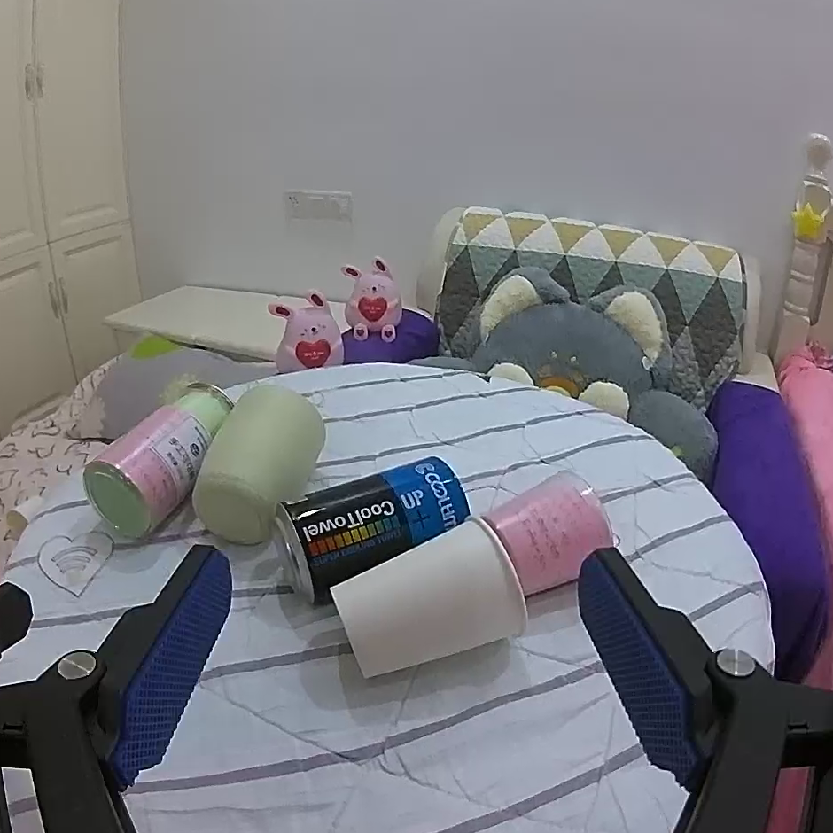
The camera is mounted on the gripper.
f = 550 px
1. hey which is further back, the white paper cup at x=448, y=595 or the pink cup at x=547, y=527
The pink cup
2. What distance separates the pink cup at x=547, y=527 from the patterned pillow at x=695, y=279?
36.0 inches
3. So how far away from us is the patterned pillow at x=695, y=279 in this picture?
38.5 inches
